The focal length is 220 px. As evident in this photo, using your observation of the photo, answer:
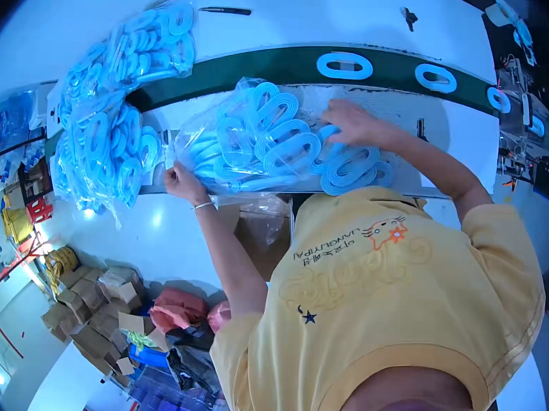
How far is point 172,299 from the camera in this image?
183.5 centimetres

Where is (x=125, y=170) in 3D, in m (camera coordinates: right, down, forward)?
(-0.375, -0.093, 0.450)

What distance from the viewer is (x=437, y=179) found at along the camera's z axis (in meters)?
0.291

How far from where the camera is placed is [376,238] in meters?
0.200

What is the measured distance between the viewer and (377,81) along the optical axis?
0.440 metres

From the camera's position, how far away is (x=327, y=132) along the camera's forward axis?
16.12 inches

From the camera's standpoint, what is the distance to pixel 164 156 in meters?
0.506

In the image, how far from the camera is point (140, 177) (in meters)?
0.501

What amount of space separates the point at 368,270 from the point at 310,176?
276 mm

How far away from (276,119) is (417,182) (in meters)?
0.333

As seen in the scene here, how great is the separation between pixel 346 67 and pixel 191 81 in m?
0.367

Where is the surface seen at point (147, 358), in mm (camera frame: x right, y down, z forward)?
(-1487, 1742, 1716)

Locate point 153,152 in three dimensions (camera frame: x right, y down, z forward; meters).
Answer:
(-0.308, -0.138, 0.481)

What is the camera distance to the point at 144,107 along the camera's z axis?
51.7cm

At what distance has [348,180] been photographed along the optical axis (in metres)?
0.421
